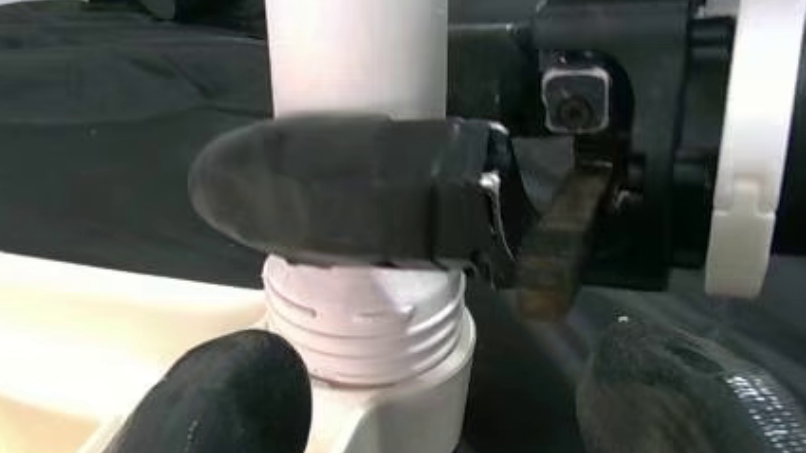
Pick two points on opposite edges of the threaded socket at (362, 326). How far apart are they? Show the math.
Real span: about 5.1 cm
Edges: (270, 320), (463, 334)
Apparent span = sqrt((463 - 270)^2 + (334 - 320)^2) = 194 px
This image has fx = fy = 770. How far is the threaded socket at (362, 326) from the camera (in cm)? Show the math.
Depth = focal length * real span / apparent span = 770 * 5.1 / 194 = 20.2 cm
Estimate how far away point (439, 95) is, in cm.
15.8
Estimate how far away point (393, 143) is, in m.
0.137
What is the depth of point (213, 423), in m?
0.075
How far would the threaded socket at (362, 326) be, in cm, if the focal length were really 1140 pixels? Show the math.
Depth = focal length * real span / apparent span = 1140 * 5.1 / 194 = 30.0 cm
